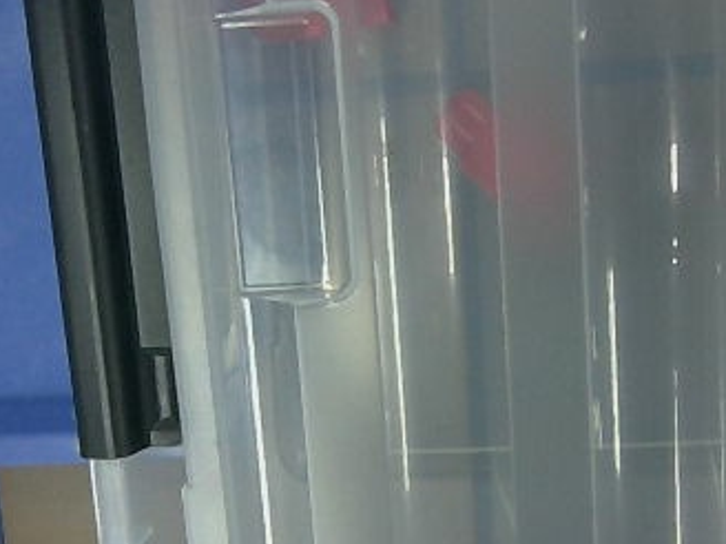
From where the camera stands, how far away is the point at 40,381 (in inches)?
19.07

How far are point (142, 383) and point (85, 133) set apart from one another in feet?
0.242

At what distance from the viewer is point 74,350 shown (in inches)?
11.74

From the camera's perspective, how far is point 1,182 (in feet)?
1.540

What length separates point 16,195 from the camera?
18.50 inches

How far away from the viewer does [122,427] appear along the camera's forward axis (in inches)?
11.89

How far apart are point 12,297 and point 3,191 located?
0.160 ft

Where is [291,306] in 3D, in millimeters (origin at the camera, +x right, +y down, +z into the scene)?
(-21, 10, 298)

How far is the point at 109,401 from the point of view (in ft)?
0.983

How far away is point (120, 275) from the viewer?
297 millimetres

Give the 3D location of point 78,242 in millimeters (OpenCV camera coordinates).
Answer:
(-80, -8, 293)

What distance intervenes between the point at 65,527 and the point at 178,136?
28.0 centimetres

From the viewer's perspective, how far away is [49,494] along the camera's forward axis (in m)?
0.495

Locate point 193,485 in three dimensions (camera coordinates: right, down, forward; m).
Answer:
(-0.049, 0.062, 0.299)

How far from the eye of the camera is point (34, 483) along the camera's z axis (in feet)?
1.622
